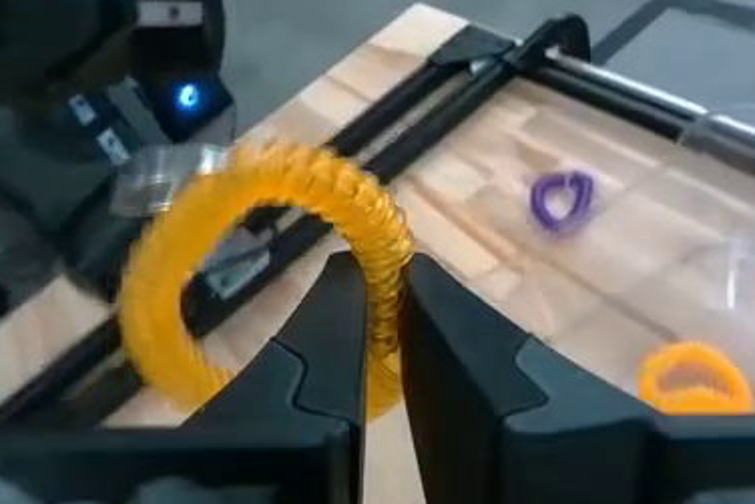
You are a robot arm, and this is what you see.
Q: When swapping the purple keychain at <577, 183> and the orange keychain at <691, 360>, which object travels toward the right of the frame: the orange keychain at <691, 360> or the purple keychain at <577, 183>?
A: the purple keychain
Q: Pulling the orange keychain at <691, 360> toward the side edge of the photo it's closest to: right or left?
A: right
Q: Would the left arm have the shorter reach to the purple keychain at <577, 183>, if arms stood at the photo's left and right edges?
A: no
